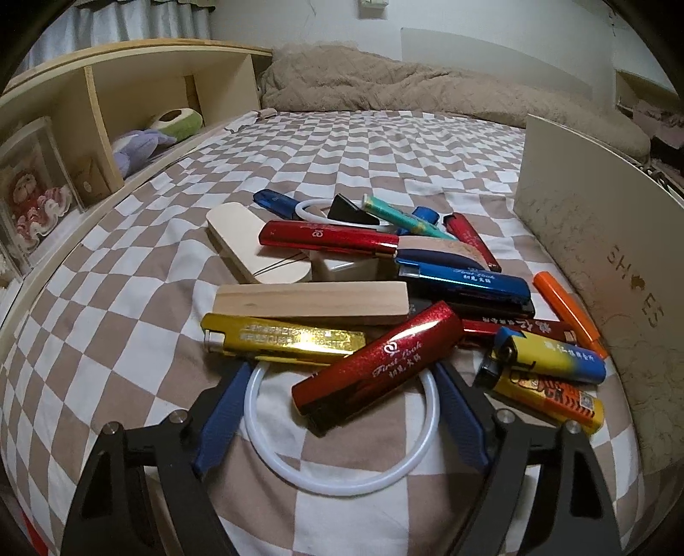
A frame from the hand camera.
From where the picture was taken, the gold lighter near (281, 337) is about 108 mm away.
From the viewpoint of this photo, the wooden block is 121 mm away.
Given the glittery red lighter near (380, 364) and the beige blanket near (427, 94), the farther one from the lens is the beige blanket.
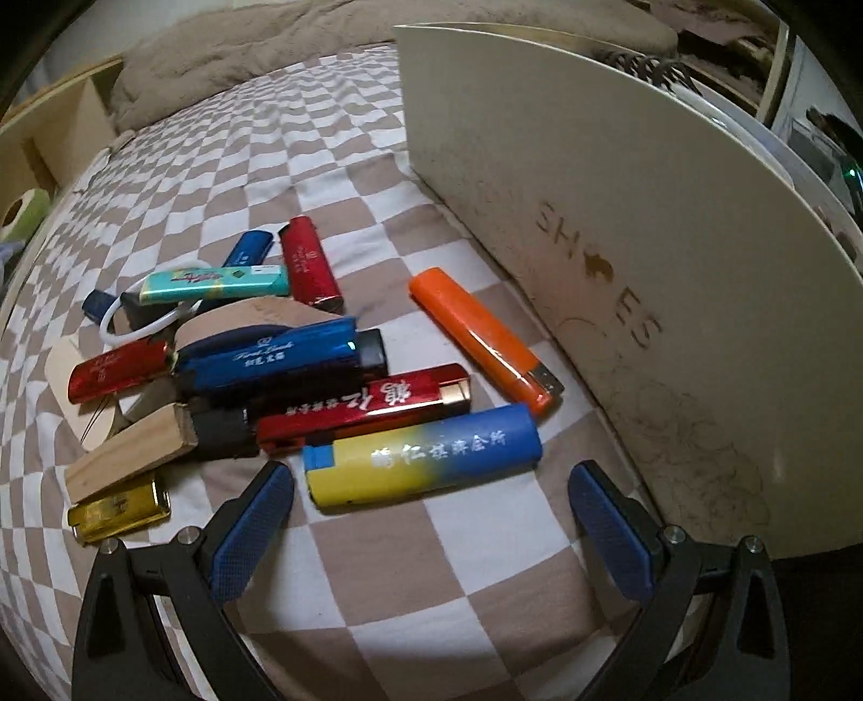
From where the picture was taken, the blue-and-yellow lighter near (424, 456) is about 103 mm away.
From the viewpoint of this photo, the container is 76 mm away.
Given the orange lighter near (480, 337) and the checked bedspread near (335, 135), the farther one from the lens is the checked bedspread.
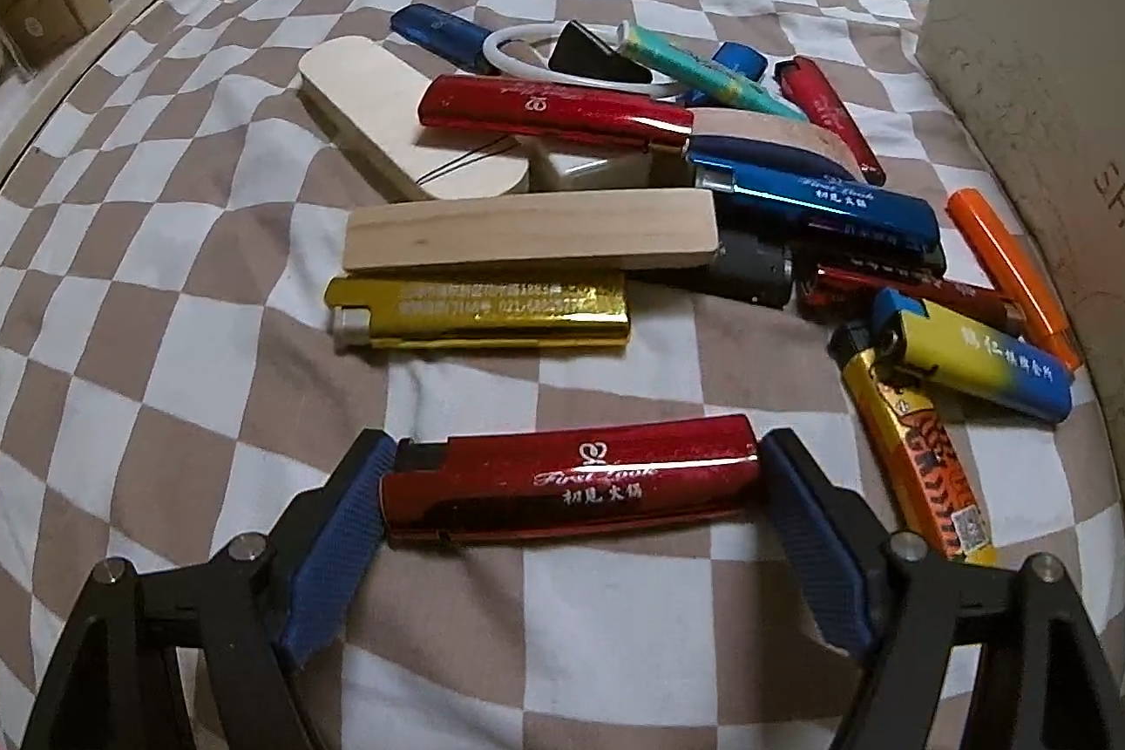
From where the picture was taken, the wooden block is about 130 mm away.
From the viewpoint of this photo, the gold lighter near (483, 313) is 128 mm away.
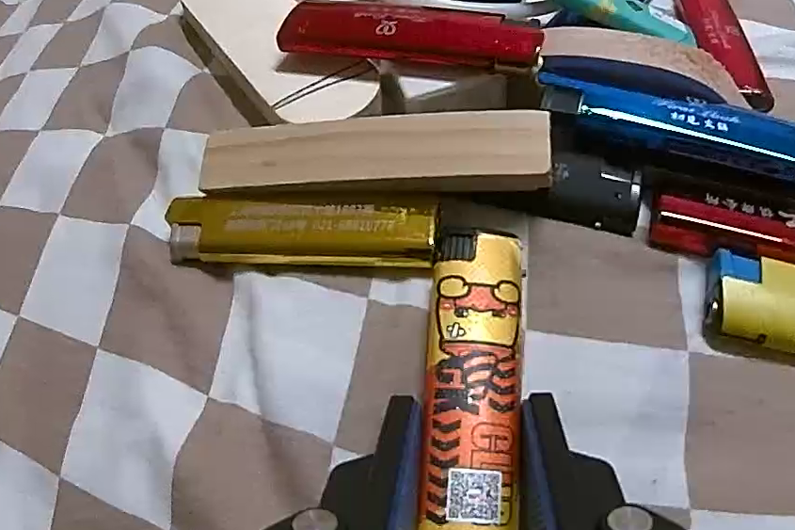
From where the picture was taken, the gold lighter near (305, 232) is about 144 mm away.
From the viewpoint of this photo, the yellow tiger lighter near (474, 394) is 116 mm away.
